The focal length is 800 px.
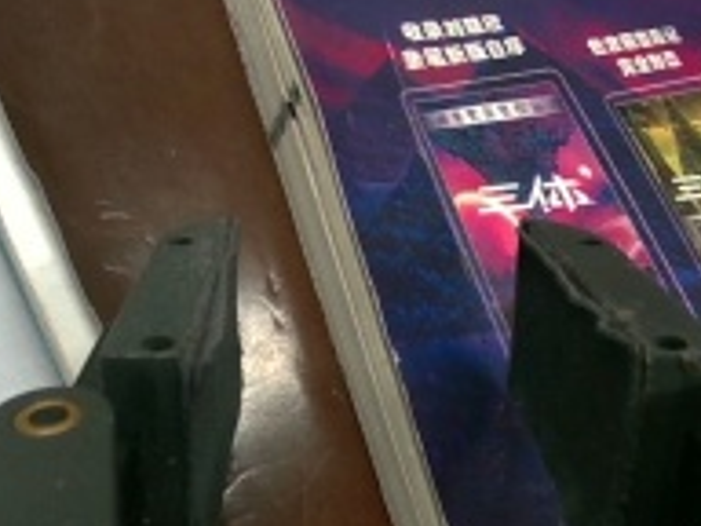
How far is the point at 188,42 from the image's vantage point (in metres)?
0.141

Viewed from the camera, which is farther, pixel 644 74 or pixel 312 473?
pixel 644 74

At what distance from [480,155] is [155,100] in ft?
0.184

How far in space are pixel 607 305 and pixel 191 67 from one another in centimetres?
9.0

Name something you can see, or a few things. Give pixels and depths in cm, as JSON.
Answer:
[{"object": "purple book", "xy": [640, 63], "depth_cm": 16.5}, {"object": "brown book", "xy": [93, 9], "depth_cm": 13.7}]

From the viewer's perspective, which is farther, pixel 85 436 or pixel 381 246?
pixel 381 246

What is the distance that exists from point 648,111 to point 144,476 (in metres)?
0.127

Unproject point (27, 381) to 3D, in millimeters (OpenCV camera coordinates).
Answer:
(-43, 16, 105)

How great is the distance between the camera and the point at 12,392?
0.339ft

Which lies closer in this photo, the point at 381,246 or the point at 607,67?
the point at 381,246

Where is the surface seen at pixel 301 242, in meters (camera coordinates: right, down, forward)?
(-0.008, -0.003, 0.129)

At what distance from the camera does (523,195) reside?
0.441 ft

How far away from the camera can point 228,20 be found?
0.486 ft

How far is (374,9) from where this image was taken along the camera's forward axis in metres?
0.145

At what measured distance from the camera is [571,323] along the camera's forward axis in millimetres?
82

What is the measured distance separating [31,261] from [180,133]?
34 mm

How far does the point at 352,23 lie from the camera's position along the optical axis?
0.141m

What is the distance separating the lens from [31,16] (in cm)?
13.1
